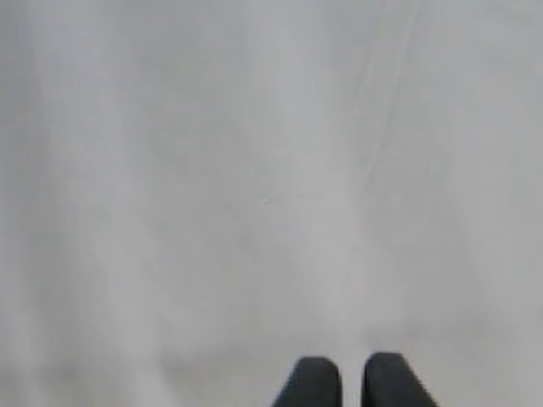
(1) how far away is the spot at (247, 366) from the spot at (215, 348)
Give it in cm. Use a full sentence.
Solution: The real-world distance between the spot at (215, 348) and the spot at (247, 366) is approximately 3.7cm.
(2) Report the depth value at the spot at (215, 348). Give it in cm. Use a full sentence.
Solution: From the viewpoint of this photo, the spot at (215, 348) is 80.3cm away.
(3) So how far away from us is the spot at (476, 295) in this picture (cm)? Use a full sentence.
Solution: The spot at (476, 295) is at a depth of 72.0cm.
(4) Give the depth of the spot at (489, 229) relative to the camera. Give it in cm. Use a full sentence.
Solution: From where the picture was taken, the spot at (489, 229) is about 70.6cm away.
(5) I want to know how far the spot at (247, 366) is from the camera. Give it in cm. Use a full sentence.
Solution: The distance between the lens and the spot at (247, 366) is 79.7cm.
